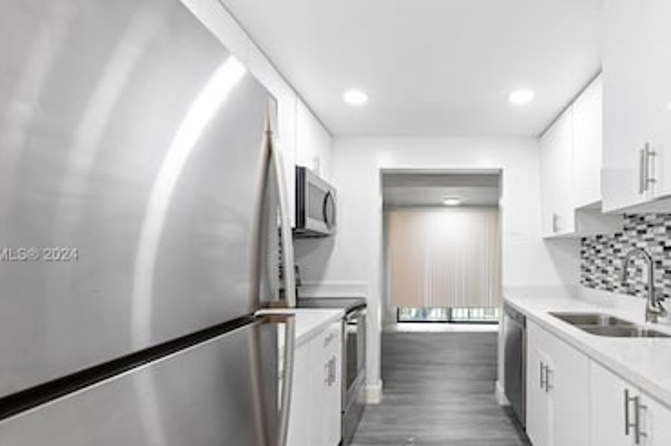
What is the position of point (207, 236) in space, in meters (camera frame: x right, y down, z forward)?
(-0.20, 0.03, 0.85)

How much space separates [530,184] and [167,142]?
3.63 metres

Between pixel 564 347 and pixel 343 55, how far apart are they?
1840mm

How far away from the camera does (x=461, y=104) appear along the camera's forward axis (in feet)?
10.6

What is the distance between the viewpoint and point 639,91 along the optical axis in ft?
4.86

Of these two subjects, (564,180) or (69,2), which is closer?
(69,2)

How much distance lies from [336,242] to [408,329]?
2.70 metres

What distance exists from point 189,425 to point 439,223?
213 inches

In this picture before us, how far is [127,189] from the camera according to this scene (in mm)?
674

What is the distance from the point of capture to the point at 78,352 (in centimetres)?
59

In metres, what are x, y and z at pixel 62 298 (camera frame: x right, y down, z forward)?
(-0.28, 0.08, 0.57)

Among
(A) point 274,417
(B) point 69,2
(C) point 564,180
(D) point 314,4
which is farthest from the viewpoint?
(C) point 564,180

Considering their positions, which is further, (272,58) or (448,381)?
(448,381)

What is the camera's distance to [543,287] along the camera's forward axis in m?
3.71

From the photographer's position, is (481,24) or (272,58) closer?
(481,24)

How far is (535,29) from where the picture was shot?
213 centimetres

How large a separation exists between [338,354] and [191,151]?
2.18 m

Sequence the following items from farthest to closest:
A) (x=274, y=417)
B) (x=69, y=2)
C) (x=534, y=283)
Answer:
(x=534, y=283) > (x=274, y=417) > (x=69, y=2)

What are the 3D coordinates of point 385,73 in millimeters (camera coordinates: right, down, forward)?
(309, -854, 2804)

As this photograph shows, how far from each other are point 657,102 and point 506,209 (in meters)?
2.57

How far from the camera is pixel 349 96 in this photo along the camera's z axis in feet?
10.7

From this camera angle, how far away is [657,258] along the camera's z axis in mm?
2174

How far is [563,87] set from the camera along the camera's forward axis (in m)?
2.77
